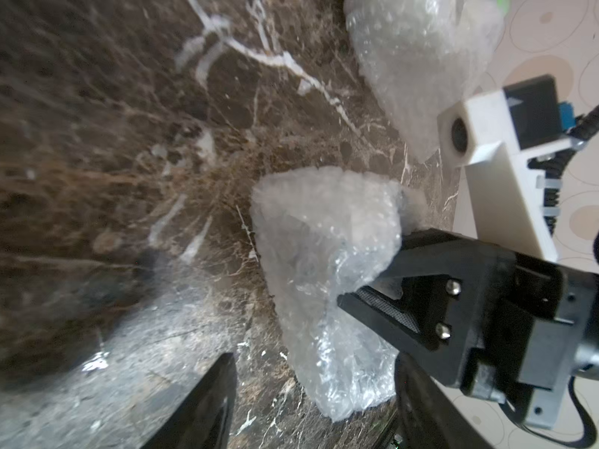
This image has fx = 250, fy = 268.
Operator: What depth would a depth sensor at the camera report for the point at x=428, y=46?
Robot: Roughly 14.1 centimeters.
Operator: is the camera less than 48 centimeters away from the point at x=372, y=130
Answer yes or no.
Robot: Yes.
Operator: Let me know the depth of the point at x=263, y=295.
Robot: Roughly 15.6 centimeters.
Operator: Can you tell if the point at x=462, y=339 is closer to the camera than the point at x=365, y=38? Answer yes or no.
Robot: Yes.
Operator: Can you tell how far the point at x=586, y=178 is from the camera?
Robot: Roughly 41.0 centimeters.
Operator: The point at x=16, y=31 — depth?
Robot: Roughly 7.5 centimeters.
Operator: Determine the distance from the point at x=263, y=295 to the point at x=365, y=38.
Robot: Roughly 16.9 centimeters.
